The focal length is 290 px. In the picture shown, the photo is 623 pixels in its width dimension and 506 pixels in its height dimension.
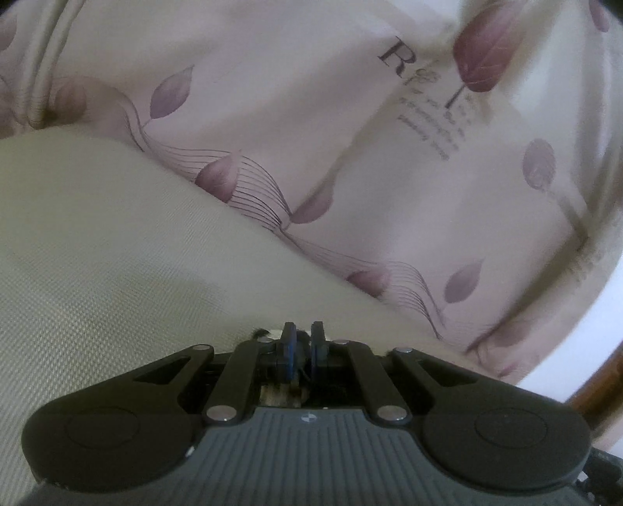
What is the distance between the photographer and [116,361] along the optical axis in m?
0.133

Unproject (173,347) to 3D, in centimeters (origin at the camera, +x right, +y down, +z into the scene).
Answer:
(-8.8, 5.7, 16.8)

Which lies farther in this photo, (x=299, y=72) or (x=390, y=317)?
(x=390, y=317)

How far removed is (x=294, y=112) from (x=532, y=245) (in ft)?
1.360

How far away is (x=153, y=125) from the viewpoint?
1.056ft

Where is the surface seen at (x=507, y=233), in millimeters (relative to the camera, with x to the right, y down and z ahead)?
(302, -40, 362)

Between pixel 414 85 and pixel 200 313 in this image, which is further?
pixel 414 85

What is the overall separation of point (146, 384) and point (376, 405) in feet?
0.197

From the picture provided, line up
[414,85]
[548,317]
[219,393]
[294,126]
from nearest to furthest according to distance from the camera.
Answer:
[219,393] < [414,85] < [294,126] < [548,317]

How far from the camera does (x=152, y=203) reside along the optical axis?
0.885ft

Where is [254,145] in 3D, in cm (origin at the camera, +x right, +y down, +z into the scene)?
(-6.7, -14.2, 33.4)

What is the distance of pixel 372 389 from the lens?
0.070 m

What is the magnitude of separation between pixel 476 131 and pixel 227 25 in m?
0.327

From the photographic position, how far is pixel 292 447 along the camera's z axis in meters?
0.049

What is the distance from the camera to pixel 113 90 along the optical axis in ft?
0.909

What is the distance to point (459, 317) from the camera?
44.0 cm

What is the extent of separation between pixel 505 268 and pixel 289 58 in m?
0.440

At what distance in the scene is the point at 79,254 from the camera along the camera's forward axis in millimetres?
166

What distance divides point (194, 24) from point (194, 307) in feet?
1.091

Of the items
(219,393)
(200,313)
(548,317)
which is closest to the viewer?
(219,393)

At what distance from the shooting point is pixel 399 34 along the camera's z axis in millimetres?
253

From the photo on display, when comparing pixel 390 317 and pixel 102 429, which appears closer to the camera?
pixel 102 429

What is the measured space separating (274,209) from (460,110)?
0.256 metres
